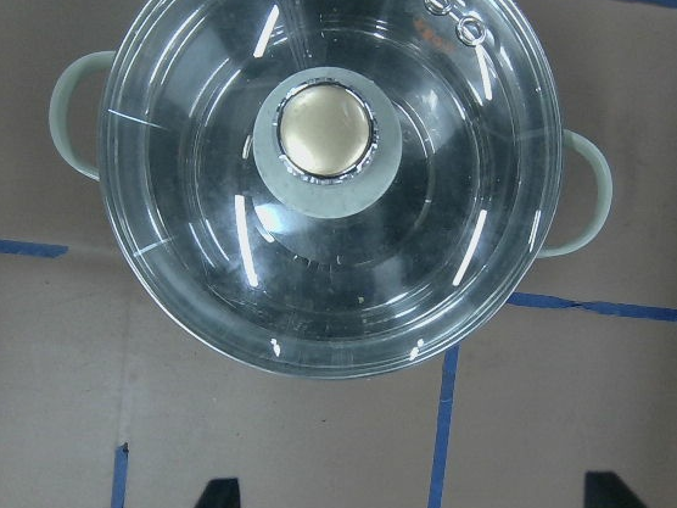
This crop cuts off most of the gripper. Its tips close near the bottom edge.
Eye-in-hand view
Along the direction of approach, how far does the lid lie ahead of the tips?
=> 90mm
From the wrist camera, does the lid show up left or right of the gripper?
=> Left
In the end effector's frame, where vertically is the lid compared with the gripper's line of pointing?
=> Up: 98mm
